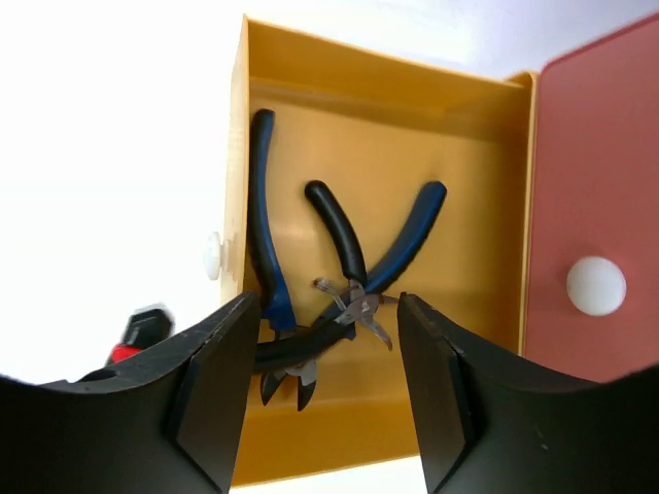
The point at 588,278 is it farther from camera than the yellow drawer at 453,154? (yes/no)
No.
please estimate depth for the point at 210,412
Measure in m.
0.094 m.
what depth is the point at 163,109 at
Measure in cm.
19.5 cm.
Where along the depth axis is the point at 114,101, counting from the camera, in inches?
7.4 in.
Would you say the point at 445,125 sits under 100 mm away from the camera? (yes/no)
No.
